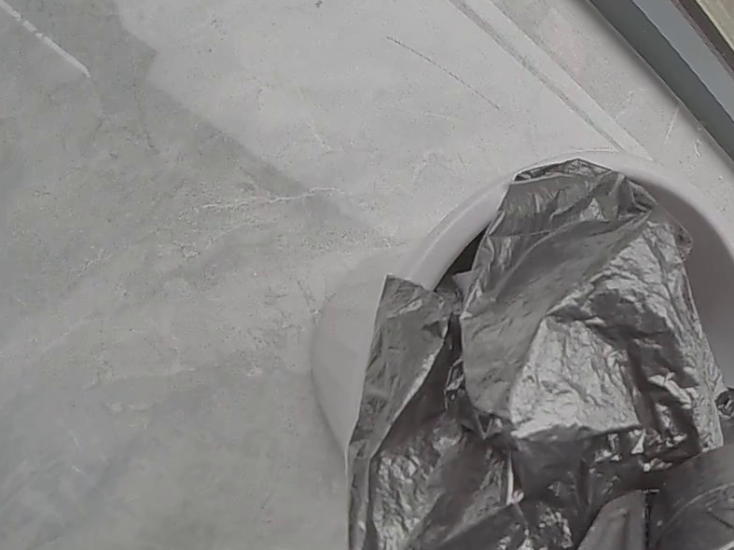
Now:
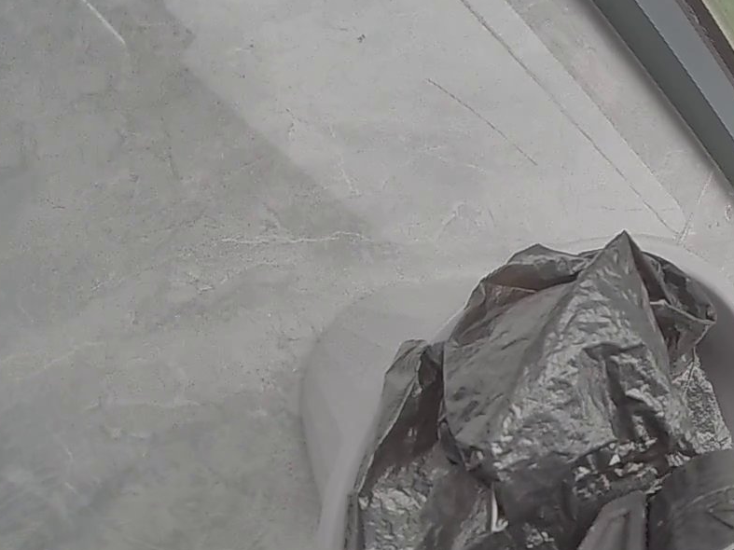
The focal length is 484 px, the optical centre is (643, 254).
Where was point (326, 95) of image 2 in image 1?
[290, 60]
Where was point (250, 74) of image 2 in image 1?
[216, 47]
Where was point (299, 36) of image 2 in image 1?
[259, 8]
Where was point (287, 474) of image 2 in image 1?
[288, 430]
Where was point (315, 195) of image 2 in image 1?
[289, 154]
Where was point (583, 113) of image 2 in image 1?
[542, 58]
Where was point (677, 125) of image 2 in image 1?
[637, 64]
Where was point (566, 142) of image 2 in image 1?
[528, 86]
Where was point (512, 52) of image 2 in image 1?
[466, 5]
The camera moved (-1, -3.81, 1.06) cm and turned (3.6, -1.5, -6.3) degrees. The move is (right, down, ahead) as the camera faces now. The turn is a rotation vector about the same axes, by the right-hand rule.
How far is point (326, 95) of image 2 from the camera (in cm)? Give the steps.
Same point in image 1: (290, 60)
Lens distortion: too large to triangulate
Depth by eye ≈ 29.8 cm
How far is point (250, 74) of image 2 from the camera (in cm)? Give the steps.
Same point in image 1: (216, 47)
Lens distortion: too large to triangulate
Depth by eye ≈ 25.8 cm
